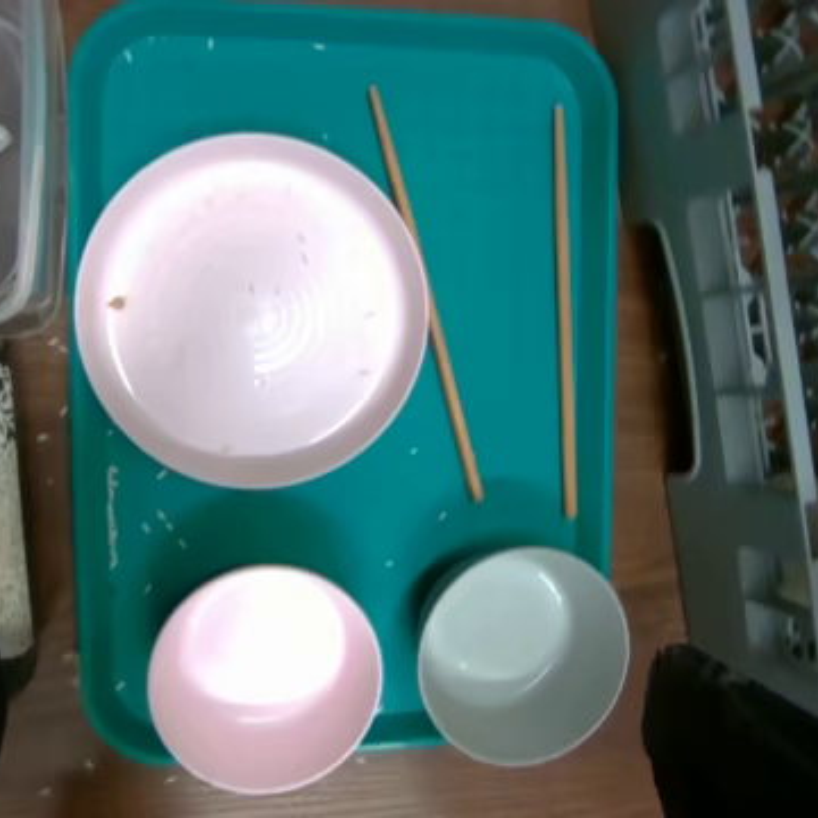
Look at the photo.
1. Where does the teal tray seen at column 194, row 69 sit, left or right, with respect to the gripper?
Left for the teal tray seen at column 194, row 69.
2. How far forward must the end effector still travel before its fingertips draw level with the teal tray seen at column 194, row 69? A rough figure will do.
It's 37cm.
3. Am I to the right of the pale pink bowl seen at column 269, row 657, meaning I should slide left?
yes
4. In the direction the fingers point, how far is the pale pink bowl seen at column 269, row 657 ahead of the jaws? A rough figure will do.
Still 24cm.
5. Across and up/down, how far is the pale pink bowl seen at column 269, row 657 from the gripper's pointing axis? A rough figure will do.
It's 3cm left and 24cm down.
